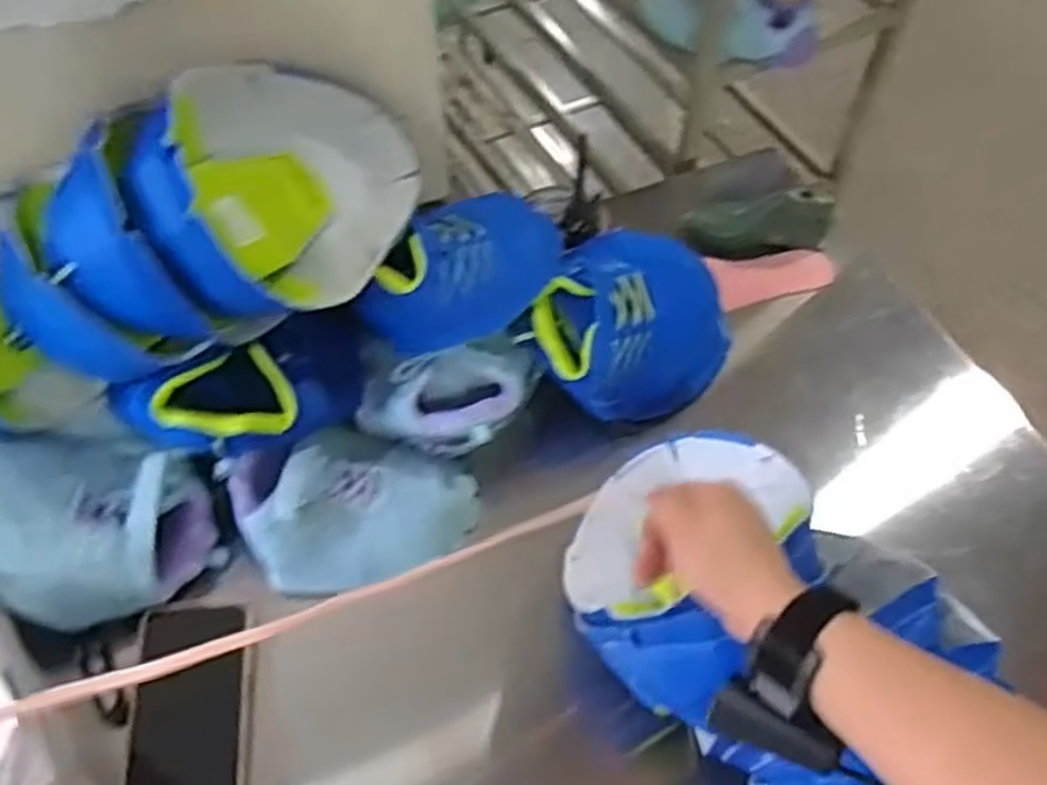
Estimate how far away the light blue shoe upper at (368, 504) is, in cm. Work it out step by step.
Opposite edges: (242, 540), (469, 474)
Actual size ≈ 18.1 cm
Size in the image = √((469 − 242)² + (540 − 474)²) = 236 px
Focal length ≈ 890 px
Depth = focal length × actual size ÷ size in the image = 890 × 18.1 ÷ 236 = 68.3 cm
